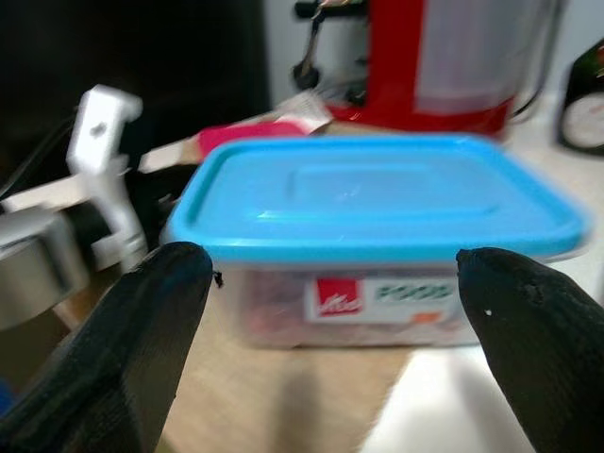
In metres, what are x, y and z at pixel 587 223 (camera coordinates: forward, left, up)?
(0.157, -0.118, 0.000)

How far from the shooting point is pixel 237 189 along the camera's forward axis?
8.06 inches

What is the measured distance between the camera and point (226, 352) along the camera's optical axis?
0.203 meters

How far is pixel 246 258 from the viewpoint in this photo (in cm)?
15.6

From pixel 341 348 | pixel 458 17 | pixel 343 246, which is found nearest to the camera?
pixel 343 246

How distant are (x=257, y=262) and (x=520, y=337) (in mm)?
103

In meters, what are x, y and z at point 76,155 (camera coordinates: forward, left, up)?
(0.228, 0.135, 0.040)

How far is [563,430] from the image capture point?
6.3cm

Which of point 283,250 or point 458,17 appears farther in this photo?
point 458,17

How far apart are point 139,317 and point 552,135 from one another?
51.6 cm

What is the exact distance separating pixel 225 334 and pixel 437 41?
0.350 metres

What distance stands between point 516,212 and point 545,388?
0.120m

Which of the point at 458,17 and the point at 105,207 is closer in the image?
the point at 105,207

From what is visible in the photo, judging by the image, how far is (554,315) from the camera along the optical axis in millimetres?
65

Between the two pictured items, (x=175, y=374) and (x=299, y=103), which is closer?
(x=175, y=374)

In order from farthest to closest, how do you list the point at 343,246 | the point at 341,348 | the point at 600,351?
the point at 341,348 → the point at 343,246 → the point at 600,351

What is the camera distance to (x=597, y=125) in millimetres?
391

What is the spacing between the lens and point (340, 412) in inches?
6.72

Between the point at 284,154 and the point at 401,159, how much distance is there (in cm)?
7.2

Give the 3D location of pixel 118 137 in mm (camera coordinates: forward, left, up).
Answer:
(225, 109, 50)

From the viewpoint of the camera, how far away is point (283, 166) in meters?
0.224

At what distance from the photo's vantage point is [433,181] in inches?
7.85

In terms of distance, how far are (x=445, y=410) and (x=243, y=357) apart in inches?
3.97
